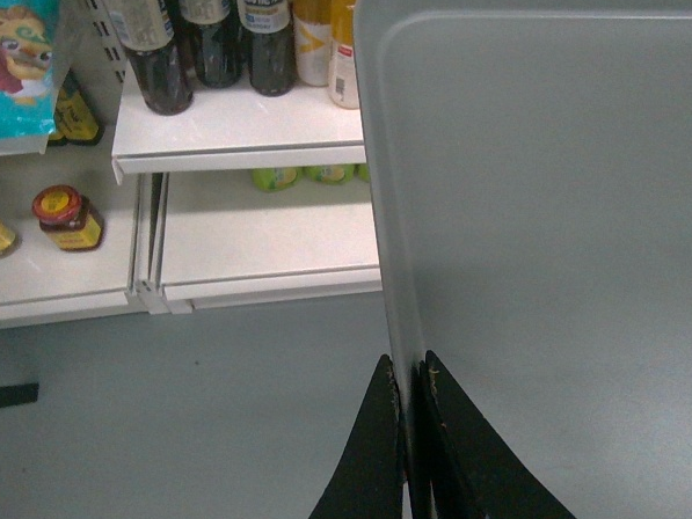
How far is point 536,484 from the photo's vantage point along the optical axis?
0.208 ft

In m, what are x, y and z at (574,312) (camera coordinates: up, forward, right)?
(-0.012, 0.109, 0.054)

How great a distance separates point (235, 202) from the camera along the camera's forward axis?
0.906 m

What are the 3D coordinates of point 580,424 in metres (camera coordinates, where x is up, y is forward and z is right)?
(-0.035, 0.096, 0.049)

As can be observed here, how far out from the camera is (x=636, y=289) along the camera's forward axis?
0.112m

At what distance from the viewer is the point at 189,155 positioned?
0.626 metres

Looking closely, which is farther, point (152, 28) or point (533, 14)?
point (152, 28)

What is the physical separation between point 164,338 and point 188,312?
0.069 m

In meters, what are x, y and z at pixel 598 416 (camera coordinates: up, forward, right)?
(-0.034, 0.097, 0.054)

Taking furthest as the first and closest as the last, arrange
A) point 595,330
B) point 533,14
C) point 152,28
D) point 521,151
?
point 152,28, point 533,14, point 521,151, point 595,330

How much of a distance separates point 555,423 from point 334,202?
834 millimetres

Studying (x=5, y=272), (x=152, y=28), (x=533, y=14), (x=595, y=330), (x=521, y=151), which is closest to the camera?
(x=595, y=330)

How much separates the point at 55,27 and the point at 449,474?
76.1 cm

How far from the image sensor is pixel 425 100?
0.136m

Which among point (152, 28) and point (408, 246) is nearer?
point (408, 246)

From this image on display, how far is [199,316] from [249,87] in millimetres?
491

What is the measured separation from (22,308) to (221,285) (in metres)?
0.325

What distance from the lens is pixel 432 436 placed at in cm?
8.0

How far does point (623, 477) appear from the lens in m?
0.093

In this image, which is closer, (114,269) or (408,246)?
(408,246)

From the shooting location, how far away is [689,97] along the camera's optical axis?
0.480ft

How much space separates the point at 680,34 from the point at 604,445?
150 millimetres

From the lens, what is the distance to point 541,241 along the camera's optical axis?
0.383 ft
